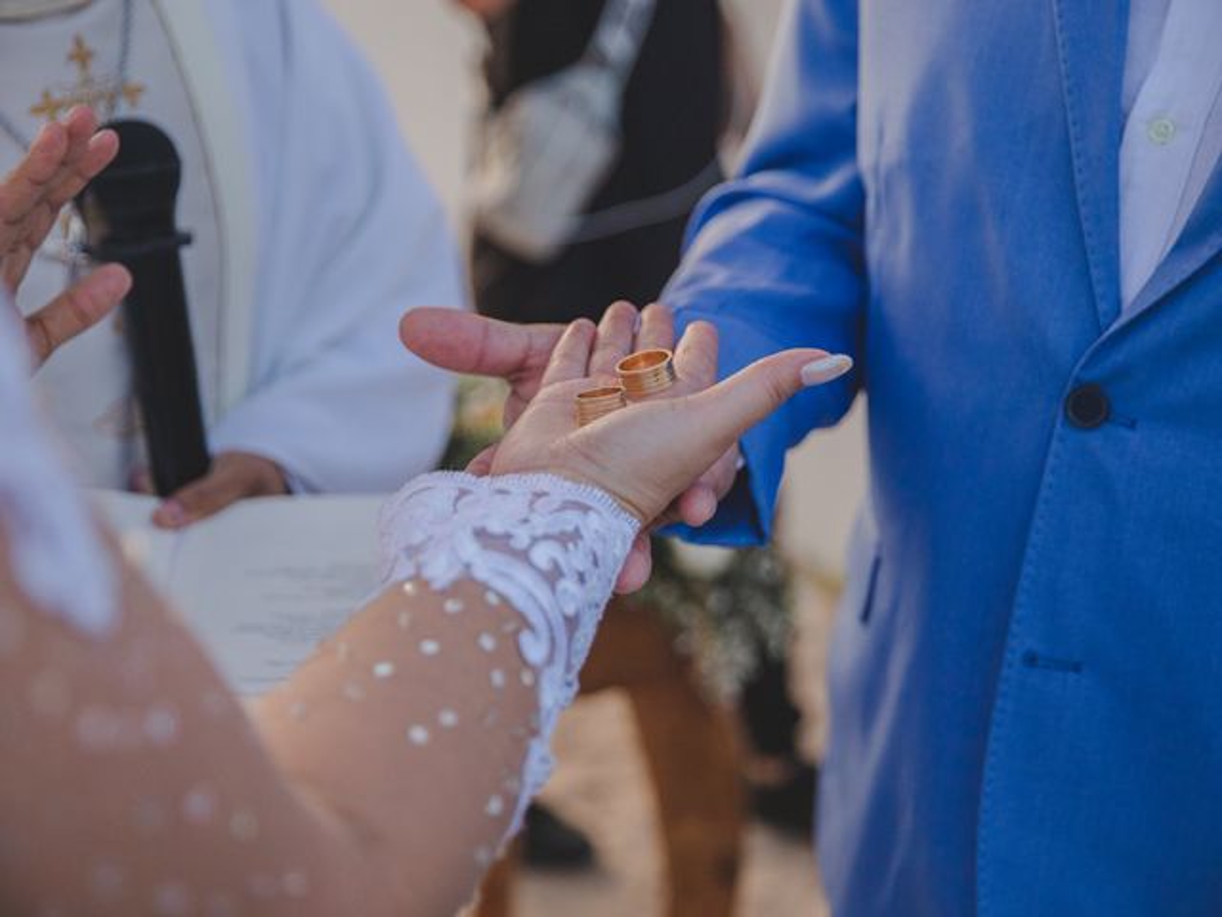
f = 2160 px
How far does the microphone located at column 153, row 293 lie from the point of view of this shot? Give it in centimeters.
Roughly 109.8cm.
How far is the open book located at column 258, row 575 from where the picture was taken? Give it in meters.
The camera is 1.081m from the open book located at column 258, row 575.
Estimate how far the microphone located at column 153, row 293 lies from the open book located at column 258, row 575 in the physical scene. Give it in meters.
Approximately 0.154m.
